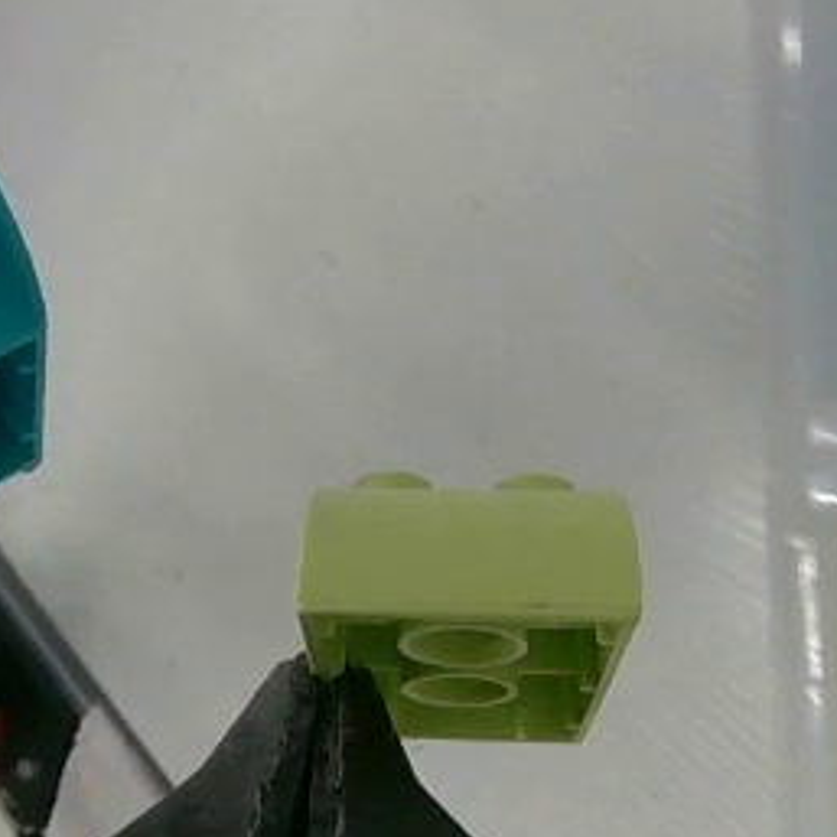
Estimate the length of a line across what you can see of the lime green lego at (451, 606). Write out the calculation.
Physical size ≈ 3.3 cm
Endpoints: (297, 603), (639, 611)
Size in pixels = √((639 - 297)² + (611 - 603)²) = 342 px
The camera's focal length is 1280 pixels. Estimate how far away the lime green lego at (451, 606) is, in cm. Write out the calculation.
Depth = focal length · physical size / size in pixels = 1280 · 3.3 / 342 = 12.4 cm
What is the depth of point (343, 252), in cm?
45.7
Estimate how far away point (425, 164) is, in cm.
42.0
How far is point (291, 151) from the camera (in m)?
0.480
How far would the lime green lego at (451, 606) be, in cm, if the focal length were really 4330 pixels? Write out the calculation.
Depth = focal length · physical size / size in pixels = 4330 · 3.3 / 342 = 41.8 cm
